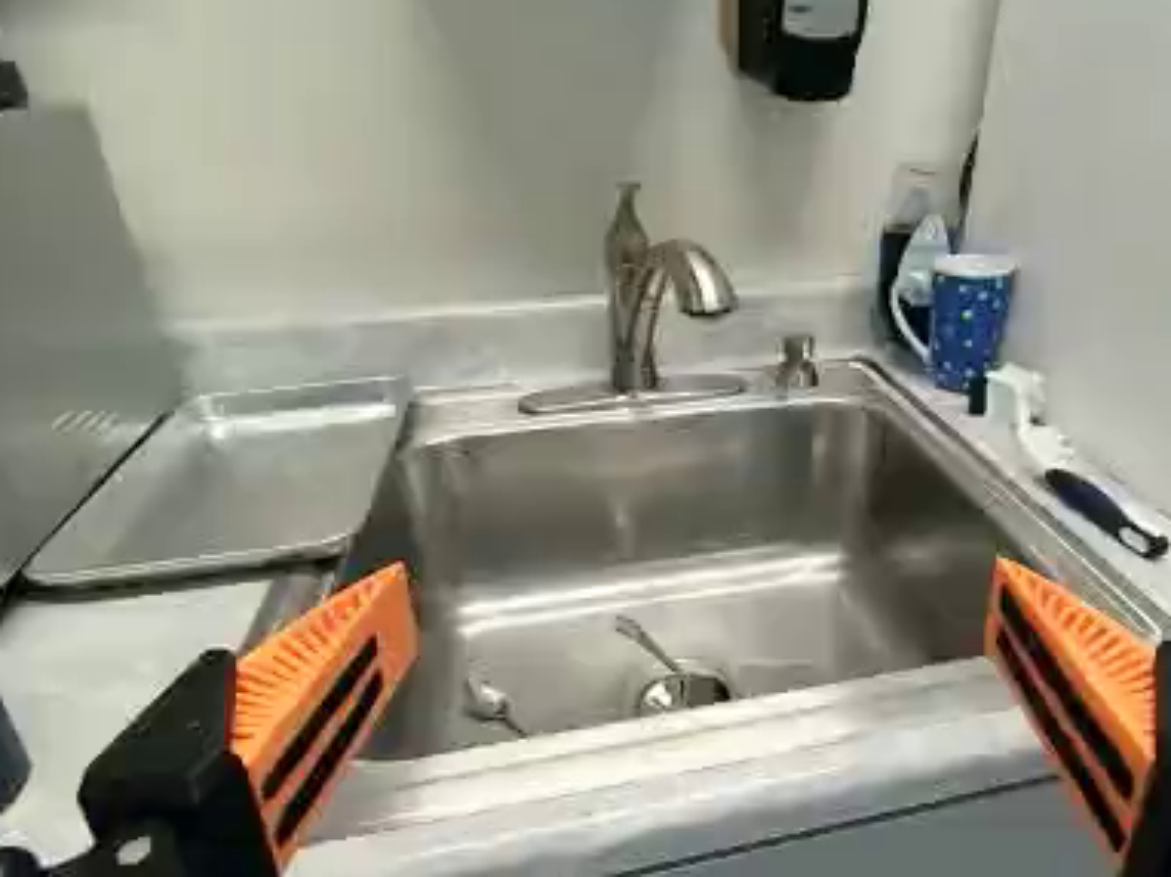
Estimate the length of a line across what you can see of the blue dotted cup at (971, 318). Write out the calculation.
True span ≈ 11.2 cm
Opposite edges: (932, 273), (998, 349)
Apparent span = √((998 − 932)² + (349 − 273)²) = 101 px
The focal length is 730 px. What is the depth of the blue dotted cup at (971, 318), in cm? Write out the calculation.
Depth = focal length × true span / apparent span = 730 × 11.2 / 101 = 81.0 cm
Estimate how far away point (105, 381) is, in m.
0.640
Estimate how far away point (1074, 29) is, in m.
0.667
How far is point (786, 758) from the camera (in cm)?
41.2
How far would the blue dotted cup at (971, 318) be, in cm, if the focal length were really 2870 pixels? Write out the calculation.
Depth = focal length × true span / apparent span = 2870 × 11.2 / 101 = 318.3 cm
